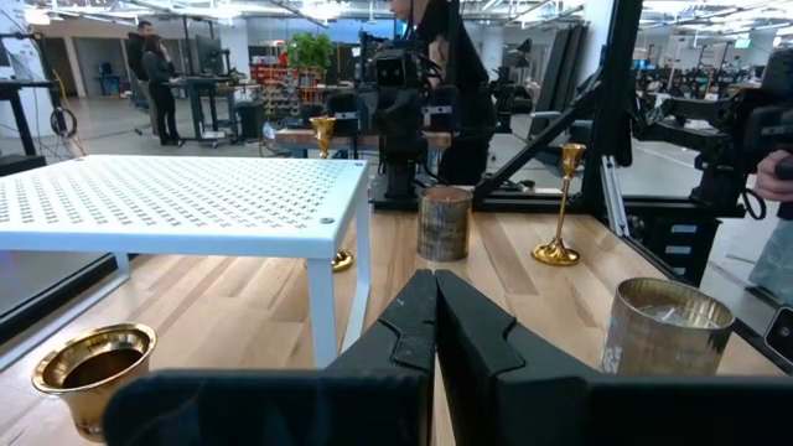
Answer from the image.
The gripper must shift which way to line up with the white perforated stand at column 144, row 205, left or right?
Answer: Left
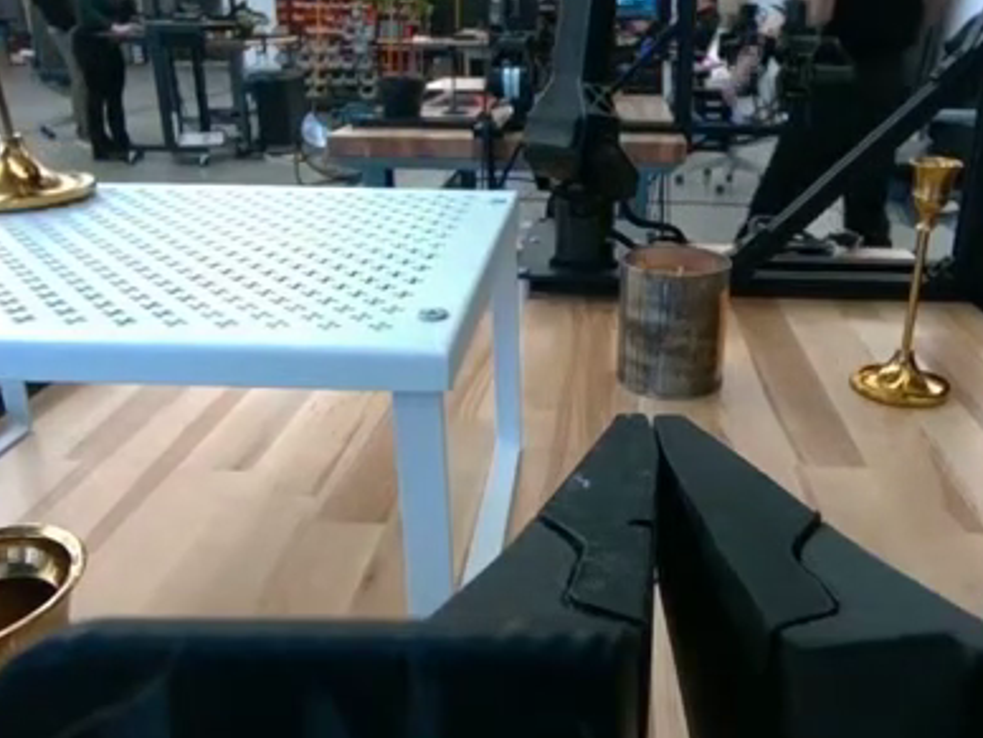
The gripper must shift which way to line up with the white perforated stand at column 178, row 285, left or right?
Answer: Left
